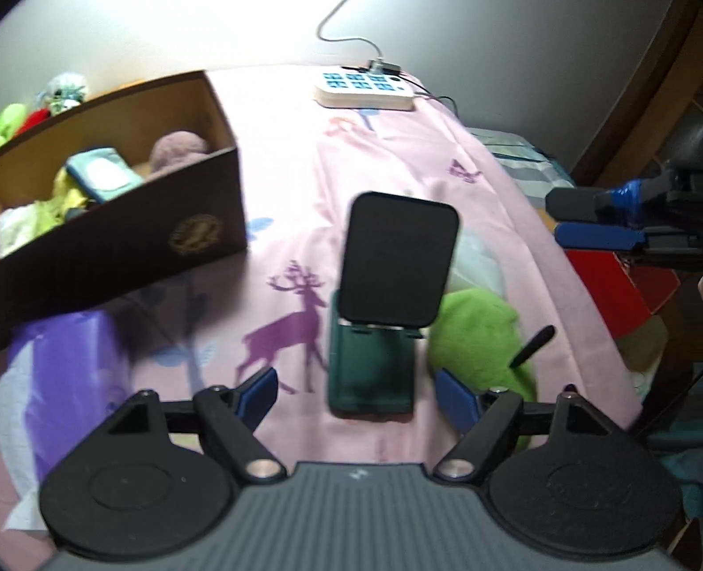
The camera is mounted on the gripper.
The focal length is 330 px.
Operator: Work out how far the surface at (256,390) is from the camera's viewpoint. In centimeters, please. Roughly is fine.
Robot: 11 centimeters
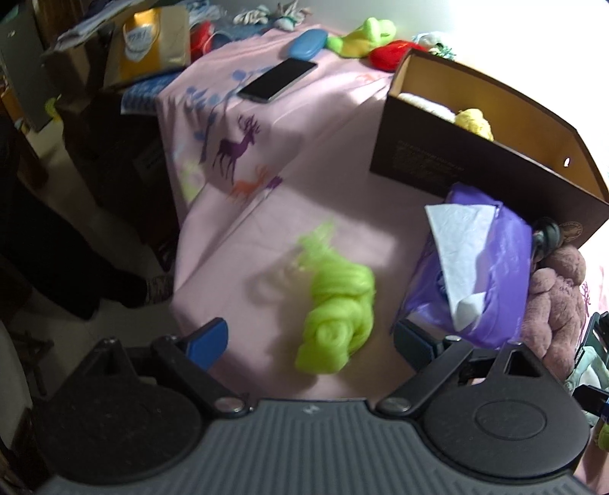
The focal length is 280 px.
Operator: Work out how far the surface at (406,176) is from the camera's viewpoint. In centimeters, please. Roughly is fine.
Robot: 31 centimeters
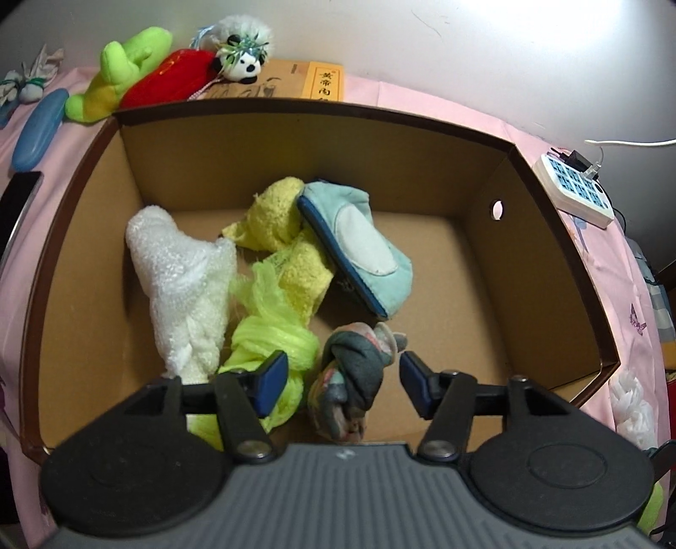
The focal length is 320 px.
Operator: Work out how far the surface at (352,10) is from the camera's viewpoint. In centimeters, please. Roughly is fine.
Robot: 34 centimeters
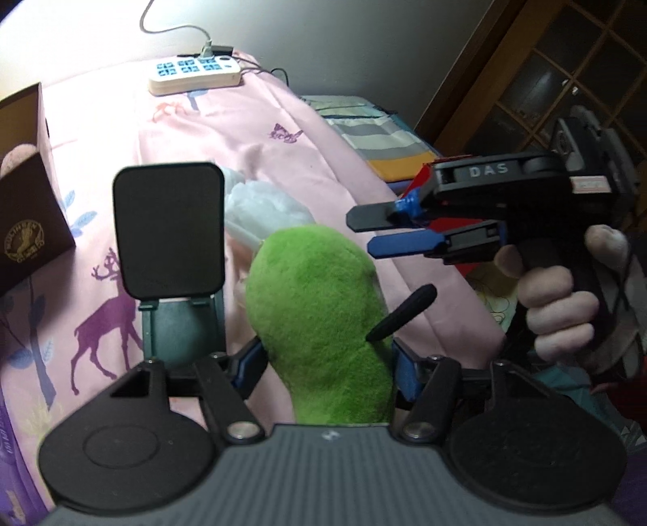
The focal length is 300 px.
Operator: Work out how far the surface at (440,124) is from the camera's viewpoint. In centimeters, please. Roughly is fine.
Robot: 133 centimeters
